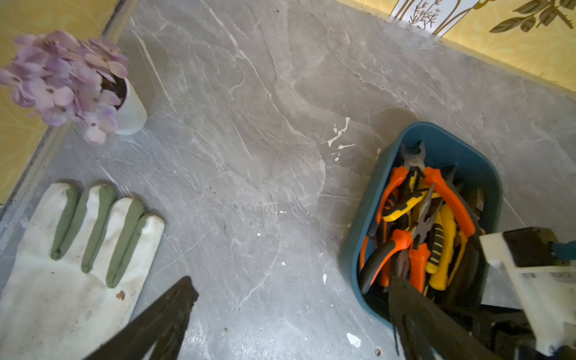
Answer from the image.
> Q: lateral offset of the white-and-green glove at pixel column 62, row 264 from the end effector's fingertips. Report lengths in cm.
left 26 cm
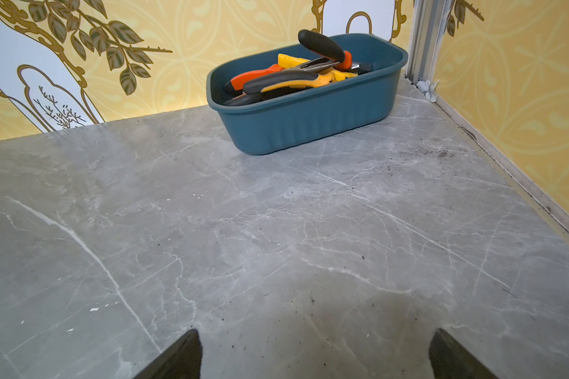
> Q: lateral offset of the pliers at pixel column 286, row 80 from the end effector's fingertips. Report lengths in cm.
left 3 cm
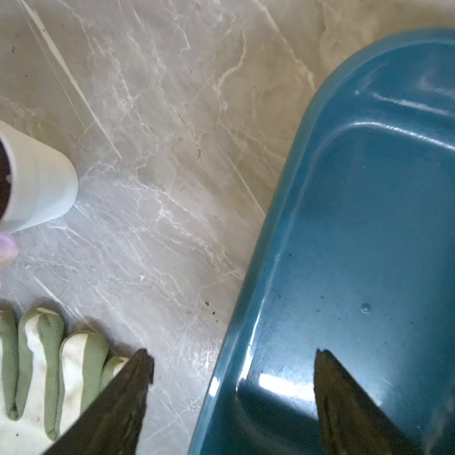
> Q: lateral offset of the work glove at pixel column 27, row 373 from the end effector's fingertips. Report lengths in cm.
left 16 cm
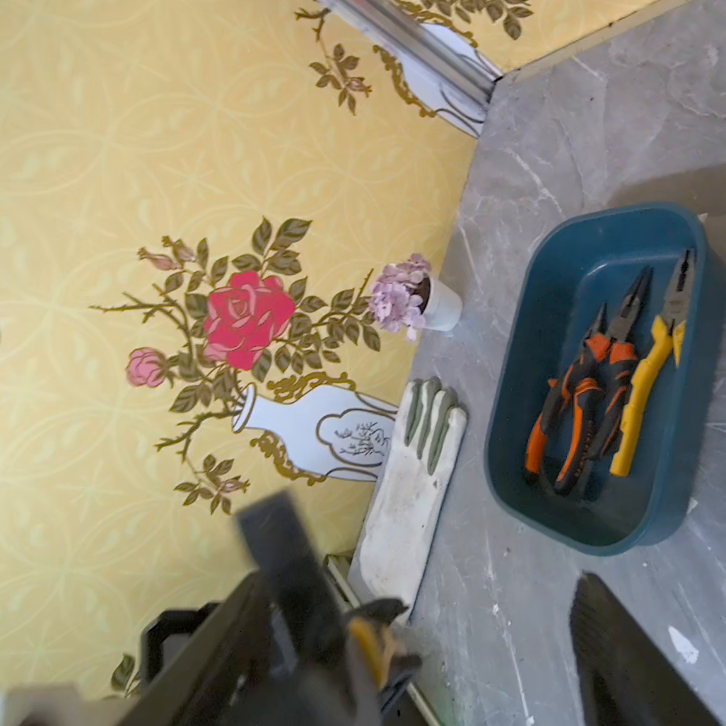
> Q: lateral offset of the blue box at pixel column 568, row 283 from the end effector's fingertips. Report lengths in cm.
right 15 cm
